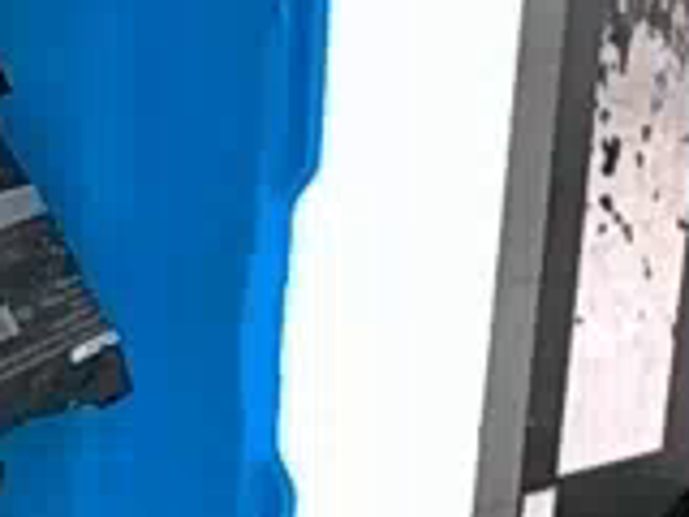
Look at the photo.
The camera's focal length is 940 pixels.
[request] The spot at pixel (x=648, y=183) is how far from the camera?
[reply] 195.9 centimeters.
[request] Depth difference? the spot at pixel (x=402, y=144) vs. the spot at pixel (x=273, y=45).
[reply] 13.3 centimeters.
[request] I'd like the distance from the camera to the spot at pixel (x=200, y=23).
[reply] 26.8 centimeters.
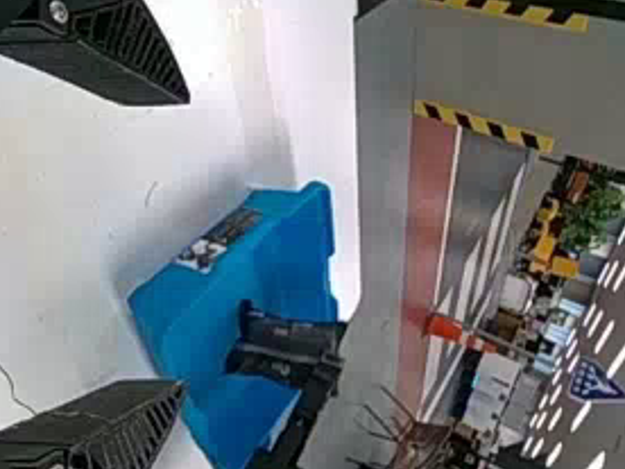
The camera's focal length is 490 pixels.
[request] The spot at pixel (x=551, y=30) is how far from the camera?
[reply] 207.7 centimeters.
[request] Depth difference? the spot at pixel (x=594, y=89) vs. the spot at pixel (x=1, y=325).
[reply] 174.9 centimeters.
[request] I'd like the distance from the camera to the spot at pixel (x=506, y=467).
[reply] 684.6 centimeters.
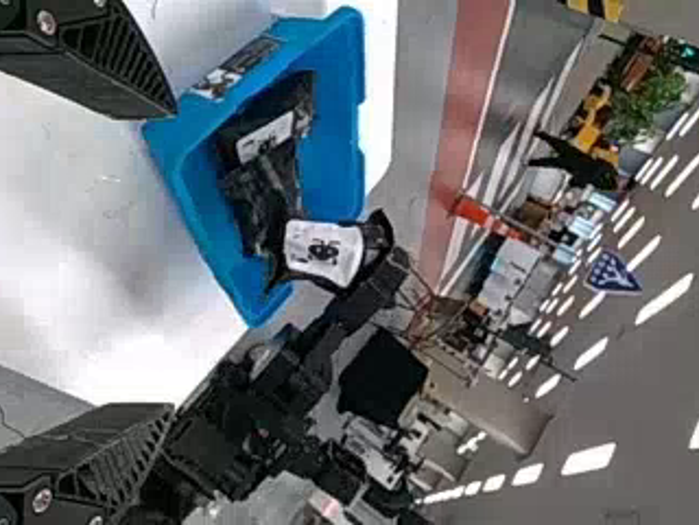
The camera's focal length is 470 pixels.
[request] The spot at pixel (x=503, y=47) is how far from the camera?
[reply] 366.2 centimeters.
[request] Depth difference? the spot at pixel (x=608, y=274) vs. the spot at pixel (x=42, y=230).
[reply] 395.6 centimeters.
[request] I'd like the distance from the camera to the spot at pixel (x=461, y=160).
[reply] 436.0 centimeters.
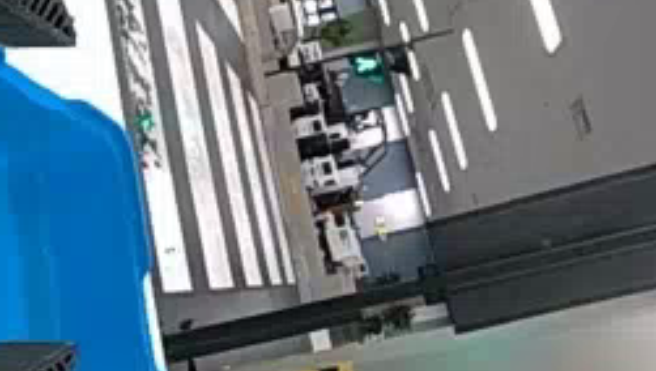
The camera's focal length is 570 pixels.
[request] The spot at pixel (x=547, y=299) is how far from the camera?
[reply] 168.7 centimeters.
[request] Depth difference? the spot at pixel (x=612, y=90) vs. the spot at pixel (x=503, y=320).
[reply] 209.2 centimeters.
[request] I'd like the distance from the camera to the spot at pixel (x=45, y=131).
[reply] 38.9 centimeters.
